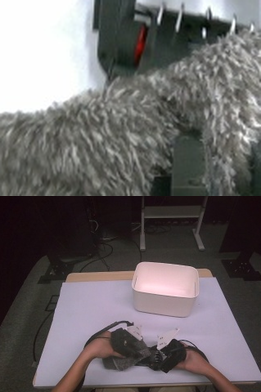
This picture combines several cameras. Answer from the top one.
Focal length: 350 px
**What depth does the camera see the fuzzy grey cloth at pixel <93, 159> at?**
0.095 meters

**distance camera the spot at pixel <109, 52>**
0.155 meters

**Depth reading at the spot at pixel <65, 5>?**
0.193 meters

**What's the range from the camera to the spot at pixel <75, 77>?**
0.179 meters

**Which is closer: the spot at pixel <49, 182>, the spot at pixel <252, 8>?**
The spot at pixel <49, 182>

